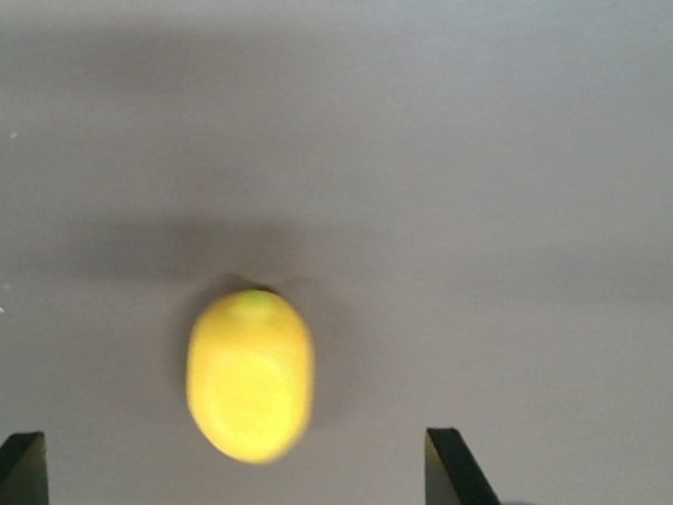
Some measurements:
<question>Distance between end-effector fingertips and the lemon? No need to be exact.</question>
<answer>Approx. 126 millimeters</answer>
